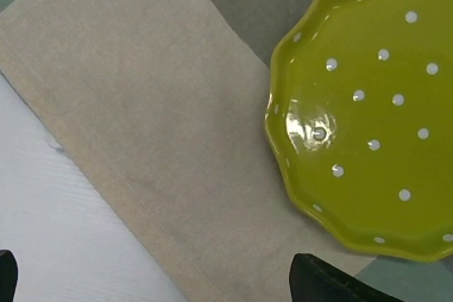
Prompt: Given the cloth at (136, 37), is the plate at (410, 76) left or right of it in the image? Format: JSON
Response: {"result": "right"}

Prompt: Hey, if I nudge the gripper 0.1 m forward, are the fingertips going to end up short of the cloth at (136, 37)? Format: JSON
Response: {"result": true}

